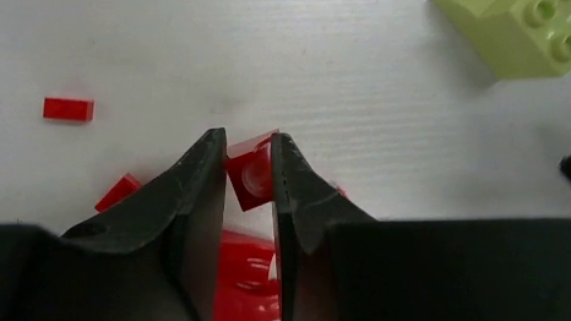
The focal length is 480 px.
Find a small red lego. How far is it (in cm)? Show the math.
Location: (58, 108)
Edge pixels: (43, 108), (92, 111)
Apparent span = √((92 - 43)² + (111 - 108)²) = 49 px
Real span ≈ 1.7 cm
Distance = focal length × real span / apparent span = 480 × 1.7 / 49 = 16.7 cm
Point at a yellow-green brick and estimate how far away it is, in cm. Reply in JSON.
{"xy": [532, 21], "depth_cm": 16.4}
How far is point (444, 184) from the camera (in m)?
0.20
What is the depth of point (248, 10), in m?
0.19
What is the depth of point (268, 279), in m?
0.18
